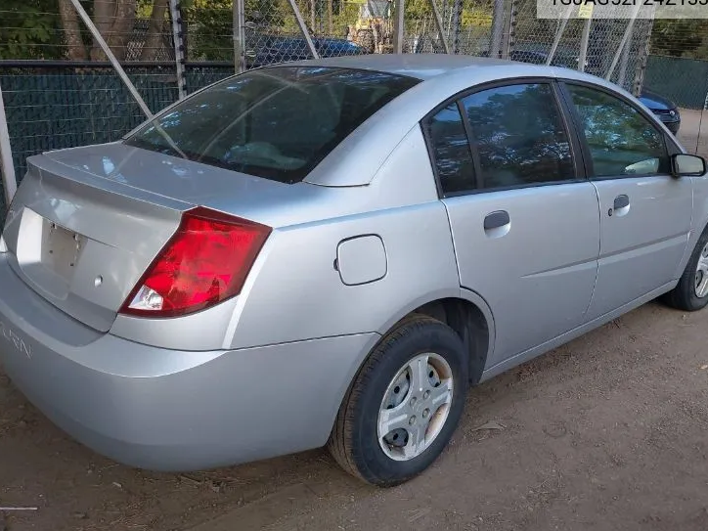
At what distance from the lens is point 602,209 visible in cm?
352

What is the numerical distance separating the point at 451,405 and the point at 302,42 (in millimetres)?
4154

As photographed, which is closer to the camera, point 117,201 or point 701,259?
point 117,201

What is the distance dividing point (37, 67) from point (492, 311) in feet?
12.1

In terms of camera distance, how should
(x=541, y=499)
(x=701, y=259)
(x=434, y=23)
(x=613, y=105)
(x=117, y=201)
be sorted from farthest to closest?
(x=434, y=23) > (x=701, y=259) > (x=613, y=105) > (x=541, y=499) > (x=117, y=201)

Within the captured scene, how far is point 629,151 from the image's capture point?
3.87 metres

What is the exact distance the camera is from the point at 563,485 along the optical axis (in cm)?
290

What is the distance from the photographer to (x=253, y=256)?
216 centimetres

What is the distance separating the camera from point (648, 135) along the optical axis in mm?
4049

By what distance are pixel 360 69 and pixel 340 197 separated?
104 centimetres

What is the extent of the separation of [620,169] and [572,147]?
45cm

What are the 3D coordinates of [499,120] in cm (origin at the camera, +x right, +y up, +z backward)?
(66, 65, -315)

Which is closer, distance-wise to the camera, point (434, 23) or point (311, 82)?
point (311, 82)

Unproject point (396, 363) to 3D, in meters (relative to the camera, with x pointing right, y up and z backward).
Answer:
(0.16, -0.37, -2.59)

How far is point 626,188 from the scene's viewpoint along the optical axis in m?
3.69

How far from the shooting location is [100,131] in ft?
16.9

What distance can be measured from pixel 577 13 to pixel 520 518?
7.42 meters

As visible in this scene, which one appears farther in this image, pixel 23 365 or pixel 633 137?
pixel 633 137

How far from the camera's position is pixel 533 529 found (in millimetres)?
2618

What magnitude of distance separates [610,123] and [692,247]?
4.11ft

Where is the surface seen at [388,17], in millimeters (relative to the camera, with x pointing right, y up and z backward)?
(350, 2505, -7048)

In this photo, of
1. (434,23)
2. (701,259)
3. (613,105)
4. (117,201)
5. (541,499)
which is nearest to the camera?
(117,201)

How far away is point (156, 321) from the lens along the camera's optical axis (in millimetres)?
2137
